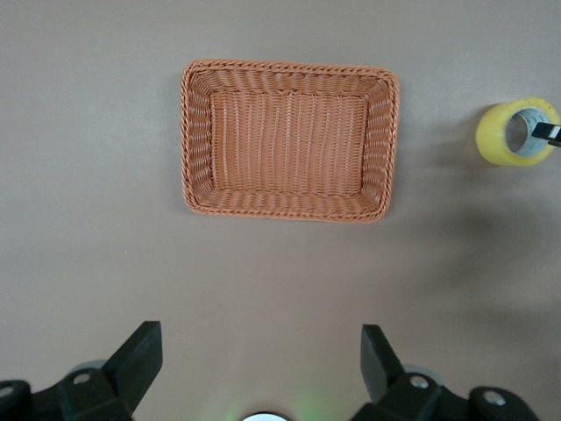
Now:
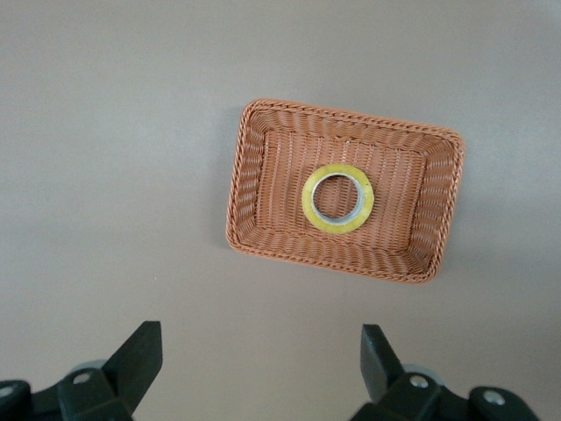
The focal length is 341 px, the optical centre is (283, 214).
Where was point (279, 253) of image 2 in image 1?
[237, 210]
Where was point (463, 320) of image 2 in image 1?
[420, 252]
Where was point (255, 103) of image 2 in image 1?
[192, 65]
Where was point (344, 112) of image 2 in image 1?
[279, 63]
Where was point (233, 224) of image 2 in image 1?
[189, 188]
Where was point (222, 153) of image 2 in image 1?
[171, 120]
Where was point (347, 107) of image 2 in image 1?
[286, 60]
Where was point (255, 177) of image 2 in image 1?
[206, 140]
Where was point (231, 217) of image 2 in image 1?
[186, 181]
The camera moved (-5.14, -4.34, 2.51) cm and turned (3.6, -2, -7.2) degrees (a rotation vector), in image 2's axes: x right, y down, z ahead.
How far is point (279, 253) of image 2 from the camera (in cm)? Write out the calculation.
In image 1: (237, 210)
Lens distortion: small
With the camera's turn undone = (237, 210) rotated by (-3.6, 2, 7.2) degrees = (249, 226)
Shift in x = 249 - 279 = -30 px
Pixels from centre = 249 - 283 = -34 px
Depth = (focal length * move right - pixels from centre * move ahead) / shift = (341 * (-5.14) - (-34) * 2.51) / (-30) = (-1752.74 - (-85.34)) / (-30) = -1667.4 / (-30) = 55.6 cm
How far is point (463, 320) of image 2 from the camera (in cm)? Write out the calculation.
In image 1: (420, 252)
Lens distortion: small
With the camera's turn undone = (420, 252) rotated by (-3.6, 2, 7.2) degrees = (428, 293)
Shift in x = 428 - 463 = -35 px
Pixels from centre = 428 - 283 = 145 px
Depth = (focal length * move right - pixels from centre * move ahead) / shift = (341 * (-5.14) - 145 * 2.51) / (-35) = (-1752.74 - 363.95) / (-35) = -2116.69 / (-35) = 60.5 cm
